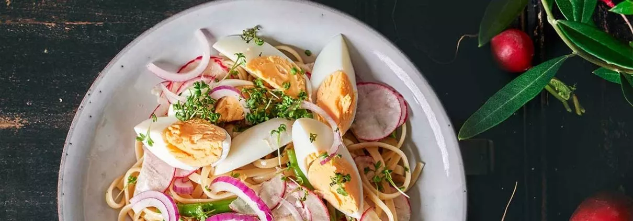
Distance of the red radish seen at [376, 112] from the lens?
The picture puts the red radish seen at [376, 112] at a depth of 0.439 m.
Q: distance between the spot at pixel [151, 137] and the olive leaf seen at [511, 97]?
The distance of the spot at pixel [151, 137] from the olive leaf seen at [511, 97] is about 0.210 m.
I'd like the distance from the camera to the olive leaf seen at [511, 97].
The camera sees the olive leaf seen at [511, 97] at a depth of 0.424 m.
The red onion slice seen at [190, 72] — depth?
Seen from the camera, the red onion slice seen at [190, 72] lies at a depth of 0.425 m.
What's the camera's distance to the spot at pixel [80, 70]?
From the lens, the spot at pixel [80, 70] is about 0.480 m away.
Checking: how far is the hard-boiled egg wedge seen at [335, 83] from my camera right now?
The picture puts the hard-boiled egg wedge seen at [335, 83] at a depth of 0.415 m.
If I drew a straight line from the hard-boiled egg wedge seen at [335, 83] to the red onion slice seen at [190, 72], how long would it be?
The estimated distance from the red onion slice seen at [190, 72] to the hard-boiled egg wedge seen at [335, 83] is 0.086 m.
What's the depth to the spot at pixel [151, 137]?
The camera is separated from the spot at pixel [151, 137] by 0.408 m.
